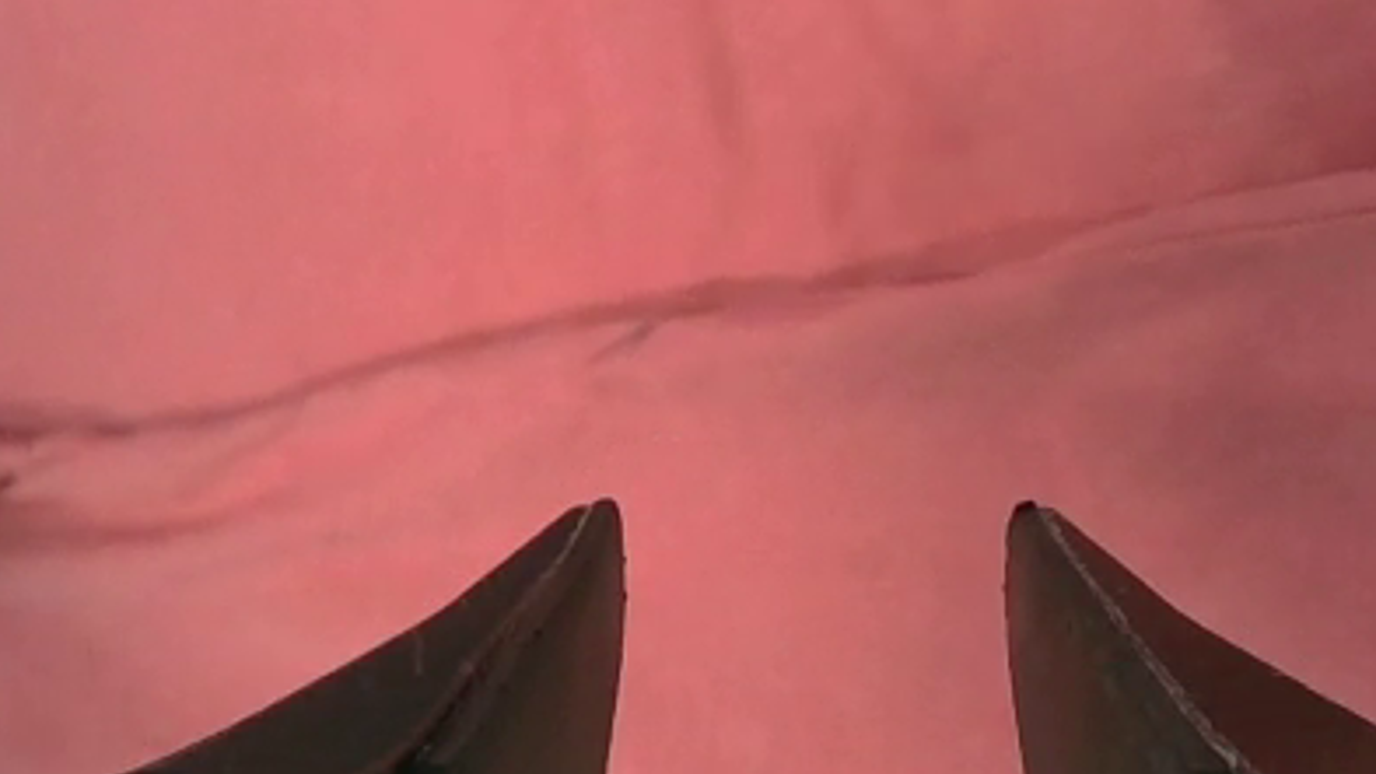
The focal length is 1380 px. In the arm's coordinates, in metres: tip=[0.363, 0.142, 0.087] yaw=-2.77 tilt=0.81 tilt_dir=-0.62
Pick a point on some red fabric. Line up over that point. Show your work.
Red fabric: at (369, 40)
Spot straight below the gripper: (1059, 398)
Error right in the image ≈ -0.138 m
Error up in the image ≈ 0.055 m
Image right, in the arm's axes = (cos(yaw), sin(yaw)) = (cos(-2.77), sin(-2.77)) = (-0.932, -0.363)
Image up, in the arm's axes = (-sin(yaw), cos(yaw)) = (0.363, -0.932)
Move = error right · image right + error up · image up = -0.138 · (-0.932, -0.363) + 0.055 · (0.363, -0.932) = (0.149, -0.001) m
Goal = tip + move = (0.363, 0.142) + (0.149, -0.001) = (0.512, 0.141) m
Length of the move = √(0.149² + (-0.001)²) = 0.149 m
Lined up before the move (within 0.02 m)? 0.149 ≥ 0.02, so no
